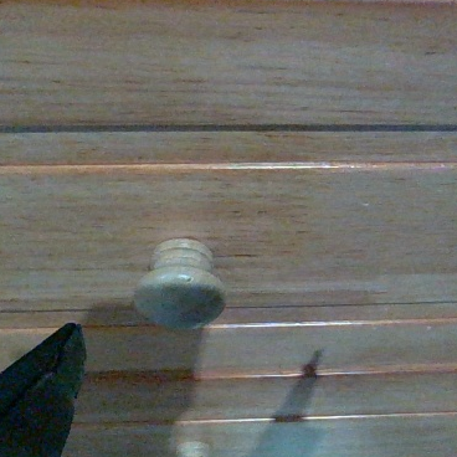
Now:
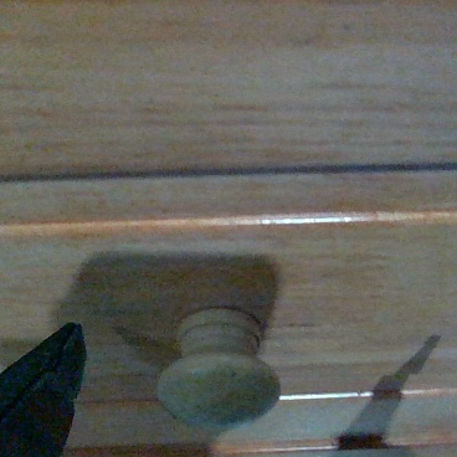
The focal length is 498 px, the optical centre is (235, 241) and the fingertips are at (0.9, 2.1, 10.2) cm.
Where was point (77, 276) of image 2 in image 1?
[74, 208]
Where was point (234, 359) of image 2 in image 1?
[191, 270]
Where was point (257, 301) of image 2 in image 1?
[210, 233]
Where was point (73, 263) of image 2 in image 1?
[72, 197]
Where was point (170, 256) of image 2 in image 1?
[145, 193]
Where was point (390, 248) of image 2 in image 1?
[307, 191]
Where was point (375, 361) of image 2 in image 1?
[306, 291]
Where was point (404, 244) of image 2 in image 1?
[317, 187]
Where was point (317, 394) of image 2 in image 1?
[262, 321]
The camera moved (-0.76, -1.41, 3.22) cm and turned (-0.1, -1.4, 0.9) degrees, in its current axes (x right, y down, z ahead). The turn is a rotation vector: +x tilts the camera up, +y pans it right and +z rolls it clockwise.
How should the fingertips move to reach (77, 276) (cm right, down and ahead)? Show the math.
Match in image 1: (74, 208)
Lens distortion: small
Corrected for the turn = (74, 208) rotated by (0.1, 1.4, -0.9) degrees = (87, 210)
Shift in y = 210 − 276 = -66 px
Pixels from centre = 210 − 241 = -31 px
Depth = (focal length × move down − pixels from centre × move ahead) ÷ shift = (498 × (-1.41) − (-31) × 3.22) ÷ (-66) = (-702.18 − (-99.82)) ÷ (-66) = -602.36 ÷ (-66) = 9.1 cm
Right of the camera = (x − centre x) × depth ÷ focal length = (77 − 235) × 9.1 ÷ 498 = -2.9 cm
Down from the camera = (y − centre y) × depth ÷ focal length = (276 − 241) × 9.1 ÷ 498 = 0.6 cm
Offset = (right, down, depth) − fingertips = (-2.9, 0.6, 9.1) − (0.9, 2.1, 10.2) = (-3.8, -1.5, -1.1) cm
Is that point where the fingertips would close? maybe
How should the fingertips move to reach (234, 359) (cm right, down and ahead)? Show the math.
Match in image 1: (191, 270)
Lens distortion: small
Corrected for the turn = (191, 270) rotated by (0.1, 1.4, -0.9) degrees = (204, 270)
Shift in y = 270 − 359 = -89 px
Pixels from centre = 270 − 241 = 29 px
Depth = (focal length × move down − pixels from centre × move ahead) ÷ shift = (498 × (-1.41) − 29 × 3.22) ÷ (-89) = (-702.18 − 93.38) ÷ (-89) = -795.56 ÷ (-89) = 8.9 cm
Right of the camera = (x − centre x) × depth ÷ focal length = (234 − 235) × 8.9 ÷ 498 = 0.0 cm
Down from the camera = (y − centre y) × depth ÷ focal length = (359 − 241) × 8.9 ÷ 498 = 2.1 cm
Offset = (right, down, depth) − fingertips = (0.0, 2.1, 8.9) − (0.9, 2.1, 10.2) = (-0.9, 0.0, -1.3) cm
Is that point where the fingertips would close? yes
